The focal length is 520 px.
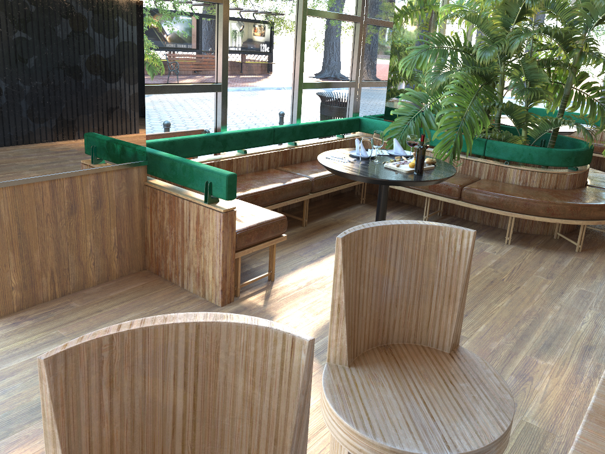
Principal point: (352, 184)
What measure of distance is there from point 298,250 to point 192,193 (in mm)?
1147

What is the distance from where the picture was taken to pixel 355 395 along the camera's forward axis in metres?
1.44

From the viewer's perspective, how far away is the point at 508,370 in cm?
285

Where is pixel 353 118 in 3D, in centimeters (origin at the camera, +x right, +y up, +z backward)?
(1, 73, -579)

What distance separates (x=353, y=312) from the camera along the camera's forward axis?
1.57 metres

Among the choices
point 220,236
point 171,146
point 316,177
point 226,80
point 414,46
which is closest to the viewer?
point 220,236

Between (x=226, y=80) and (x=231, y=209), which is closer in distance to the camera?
(x=231, y=209)

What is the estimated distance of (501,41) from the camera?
504 centimetres

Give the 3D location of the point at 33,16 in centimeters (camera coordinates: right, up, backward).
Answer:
(-168, 89, -276)

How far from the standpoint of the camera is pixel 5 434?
2.13 metres

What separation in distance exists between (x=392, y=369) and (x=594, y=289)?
295 centimetres

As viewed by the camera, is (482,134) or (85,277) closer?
(85,277)

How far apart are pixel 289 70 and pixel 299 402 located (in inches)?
173

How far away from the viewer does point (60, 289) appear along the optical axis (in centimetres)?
320

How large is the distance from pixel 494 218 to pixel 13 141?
159 inches

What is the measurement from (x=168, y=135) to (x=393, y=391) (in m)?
3.21

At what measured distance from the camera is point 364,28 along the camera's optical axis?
580cm

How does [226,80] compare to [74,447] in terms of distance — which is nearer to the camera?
[74,447]

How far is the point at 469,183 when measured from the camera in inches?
195

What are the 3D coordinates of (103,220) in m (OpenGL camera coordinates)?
(-1.58, -0.22, -3.33)

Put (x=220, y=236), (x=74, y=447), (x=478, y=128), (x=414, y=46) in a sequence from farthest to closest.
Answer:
(x=414, y=46), (x=478, y=128), (x=220, y=236), (x=74, y=447)

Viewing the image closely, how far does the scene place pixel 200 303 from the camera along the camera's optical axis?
129 inches

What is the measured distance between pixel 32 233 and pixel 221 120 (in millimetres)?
1815
